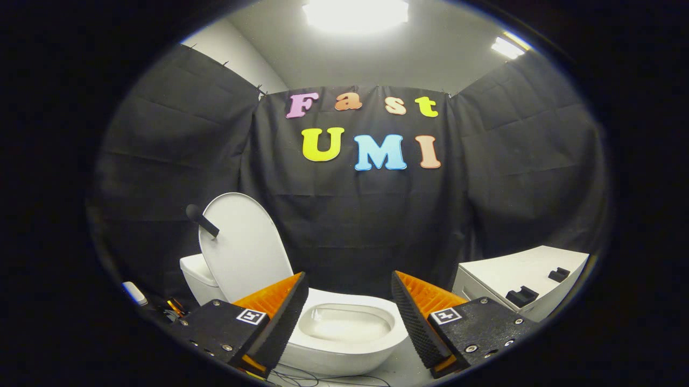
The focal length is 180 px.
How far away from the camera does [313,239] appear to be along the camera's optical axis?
1.200 metres

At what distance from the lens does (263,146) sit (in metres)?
1.213

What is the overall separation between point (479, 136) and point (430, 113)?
18.79 inches

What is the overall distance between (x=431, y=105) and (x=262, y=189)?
1.626 m

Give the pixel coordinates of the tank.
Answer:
(196, 276)

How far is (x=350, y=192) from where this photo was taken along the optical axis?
121.8cm

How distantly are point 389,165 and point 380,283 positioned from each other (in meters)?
1.019

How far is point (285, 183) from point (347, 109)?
0.837 m

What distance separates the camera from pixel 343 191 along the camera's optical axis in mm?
1218

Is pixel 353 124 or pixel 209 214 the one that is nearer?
pixel 209 214

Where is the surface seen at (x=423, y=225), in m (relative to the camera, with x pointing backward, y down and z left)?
(-1.203, 0.208, -0.531)

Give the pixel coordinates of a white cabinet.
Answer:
(519, 280)

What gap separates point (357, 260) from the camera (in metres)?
1.197

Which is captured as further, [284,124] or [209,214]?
[284,124]

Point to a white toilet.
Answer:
(344, 349)

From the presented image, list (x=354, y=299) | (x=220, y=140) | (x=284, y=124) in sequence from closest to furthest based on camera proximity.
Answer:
(x=354, y=299), (x=220, y=140), (x=284, y=124)

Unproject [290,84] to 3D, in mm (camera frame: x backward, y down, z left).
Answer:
(-2039, -2062, 941)

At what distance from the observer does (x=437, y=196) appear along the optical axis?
1203 millimetres

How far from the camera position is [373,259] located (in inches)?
47.19

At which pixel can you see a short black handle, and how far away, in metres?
[202, 221], 0.303 metres

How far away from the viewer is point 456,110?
1.152 m
